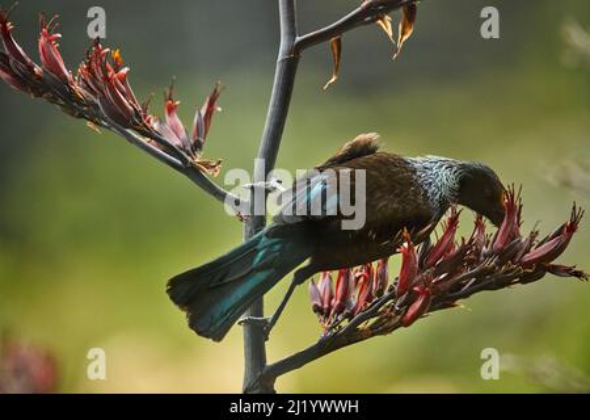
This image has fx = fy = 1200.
<question>Estimate depth: the red flax flower at (447, 273). Give it in centimetres.</question>
<answer>86.2 centimeters.</answer>
<question>Estimate the distance from the camera to pixel (437, 257). Give it in centimetres.</question>
<answer>85.9 centimeters.</answer>
<question>The tui bird at (325, 234) to the red flower bud at (51, 51), how far in centimetres?</question>
<answer>23.9 centimeters.</answer>
<question>Next: the tui bird at (325, 234) or pixel (51, 151), which is closer to the camera?</question>
<answer>The tui bird at (325, 234).</answer>
<question>Range to the red flower bud at (51, 51) in centimetres?</question>
<answer>86.9 centimeters.</answer>
<question>Is pixel (293, 292) out past 40 centimeters from the camera?</question>
<answer>Yes.</answer>
<question>Based on this photo, what's the distance between pixel (331, 80) and the red flax flower at (447, 273) in centimetres?</question>
<answer>21.5 centimeters.</answer>
